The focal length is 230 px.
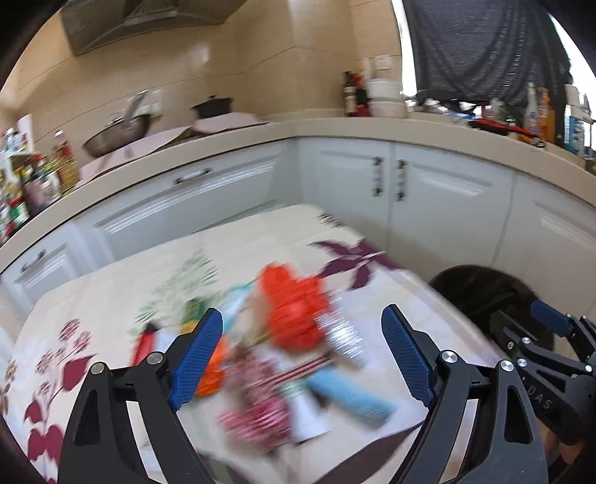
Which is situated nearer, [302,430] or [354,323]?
[302,430]

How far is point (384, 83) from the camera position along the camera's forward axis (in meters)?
0.750

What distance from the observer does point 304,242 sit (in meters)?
0.346

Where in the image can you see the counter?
(93,298)

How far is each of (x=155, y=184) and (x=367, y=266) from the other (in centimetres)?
59.1

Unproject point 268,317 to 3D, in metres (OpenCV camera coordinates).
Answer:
(-0.028, 0.057, 0.188)

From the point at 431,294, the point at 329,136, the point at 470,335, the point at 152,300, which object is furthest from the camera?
the point at 329,136

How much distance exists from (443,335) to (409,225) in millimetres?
487

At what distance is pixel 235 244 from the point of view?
36.6 cm

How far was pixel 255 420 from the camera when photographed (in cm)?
11.4

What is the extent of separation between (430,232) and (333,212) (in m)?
0.368

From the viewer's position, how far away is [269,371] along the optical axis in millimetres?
151

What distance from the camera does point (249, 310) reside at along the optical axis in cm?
23.9

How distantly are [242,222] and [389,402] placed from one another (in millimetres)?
387

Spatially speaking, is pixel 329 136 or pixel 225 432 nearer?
pixel 225 432

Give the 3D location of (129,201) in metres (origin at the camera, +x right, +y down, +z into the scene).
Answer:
(-0.479, -0.135, 0.493)

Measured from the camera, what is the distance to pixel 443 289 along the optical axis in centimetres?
34.6

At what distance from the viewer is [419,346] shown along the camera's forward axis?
75mm
